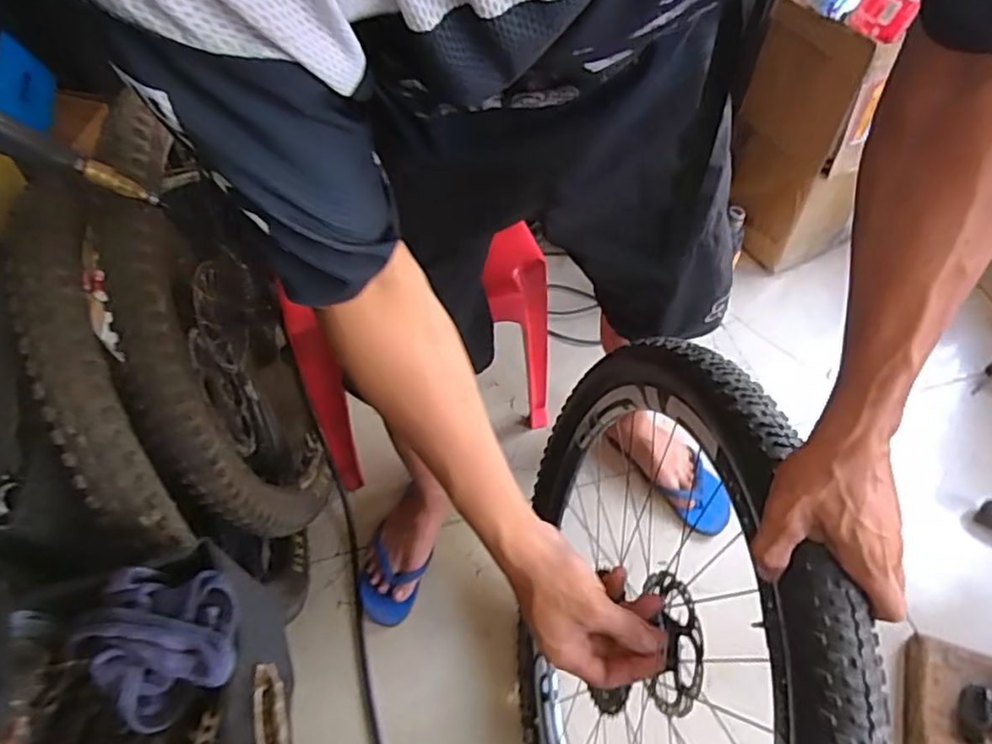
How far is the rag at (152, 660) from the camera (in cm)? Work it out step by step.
Opposite edges: (69, 646), (237, 647)
Actual span ~ 13.8 cm
Apparent span = sqrt((237 - 69)**2 + (647 - 646)**2) = 168 px
Focal length ~ 630 px
Depth = focal length * actual span / apparent span = 630 * 13.8 / 168 = 51.8 cm
